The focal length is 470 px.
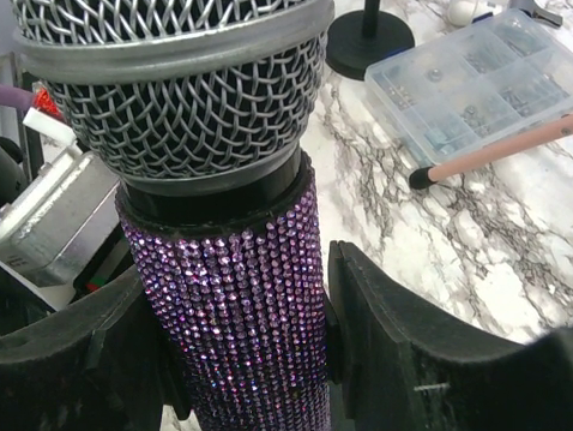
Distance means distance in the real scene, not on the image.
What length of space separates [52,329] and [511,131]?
0.454 m

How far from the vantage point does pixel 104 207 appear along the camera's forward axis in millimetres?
164

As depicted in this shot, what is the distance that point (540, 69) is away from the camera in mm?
471

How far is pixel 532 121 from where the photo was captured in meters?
0.450

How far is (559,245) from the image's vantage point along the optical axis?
0.425m

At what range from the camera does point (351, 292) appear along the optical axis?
0.356 ft

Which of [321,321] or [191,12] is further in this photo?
[321,321]

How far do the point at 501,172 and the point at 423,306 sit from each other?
42.4 centimetres

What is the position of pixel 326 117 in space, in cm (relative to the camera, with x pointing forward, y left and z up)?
(51.2, -4.4, 10.8)

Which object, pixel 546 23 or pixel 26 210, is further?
pixel 546 23

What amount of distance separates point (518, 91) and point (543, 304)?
8.11 inches

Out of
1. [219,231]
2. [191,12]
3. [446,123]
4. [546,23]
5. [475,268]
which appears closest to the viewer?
[191,12]

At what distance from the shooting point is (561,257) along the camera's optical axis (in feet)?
1.377

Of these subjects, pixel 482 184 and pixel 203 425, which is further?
pixel 482 184

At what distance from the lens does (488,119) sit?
45.0 centimetres

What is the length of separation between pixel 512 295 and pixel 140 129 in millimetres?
408

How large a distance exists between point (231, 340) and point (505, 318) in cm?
36.2

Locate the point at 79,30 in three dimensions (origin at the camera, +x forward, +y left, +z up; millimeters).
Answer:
(62, 28, 25)

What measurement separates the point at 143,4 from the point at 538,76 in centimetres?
50.4

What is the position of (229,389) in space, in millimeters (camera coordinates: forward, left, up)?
(93, 11, -34)

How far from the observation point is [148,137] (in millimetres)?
71

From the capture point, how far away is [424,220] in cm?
44.5

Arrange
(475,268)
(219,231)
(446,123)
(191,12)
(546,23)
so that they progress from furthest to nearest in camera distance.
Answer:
(546,23)
(446,123)
(475,268)
(219,231)
(191,12)
